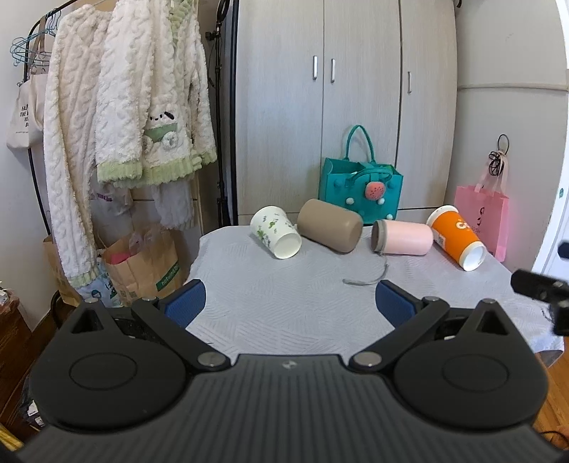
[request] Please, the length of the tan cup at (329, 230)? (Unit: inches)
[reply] 4.8 in
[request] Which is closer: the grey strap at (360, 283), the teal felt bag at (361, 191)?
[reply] The grey strap
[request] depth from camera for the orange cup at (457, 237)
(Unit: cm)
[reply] 42.7 cm
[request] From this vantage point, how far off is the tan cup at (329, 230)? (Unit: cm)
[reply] 46.6 cm
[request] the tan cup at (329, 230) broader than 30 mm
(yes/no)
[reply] Yes
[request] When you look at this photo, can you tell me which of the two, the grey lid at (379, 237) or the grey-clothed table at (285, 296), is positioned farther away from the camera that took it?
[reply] The grey lid
